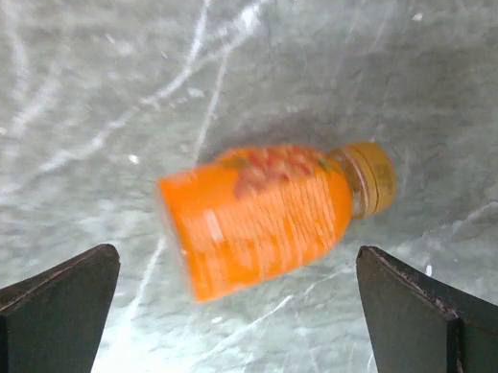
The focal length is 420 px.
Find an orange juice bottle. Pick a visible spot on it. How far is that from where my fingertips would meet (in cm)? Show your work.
Where the fingertips would meet: pixel (237, 254), depth ≈ 14.9 cm
Orange juice bottle: pixel (261, 208), depth ≈ 17.9 cm
Ahead = object depth - fingertip depth = 17.9 - 14.9 = 3.0 cm
Right of the fingertips ≈ 0.9 cm
Down from the fingertips ≈ -1.6 cm
Straight-line distance = √(ahead² + right² + down²) = √(3.0² + 0.9² + (-1.6)²) = 3.5 cm
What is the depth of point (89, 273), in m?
0.13
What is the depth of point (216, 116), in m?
0.25
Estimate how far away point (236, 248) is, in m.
0.17
